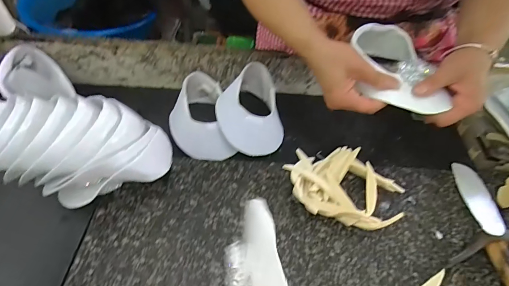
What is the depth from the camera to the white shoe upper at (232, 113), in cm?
55.4
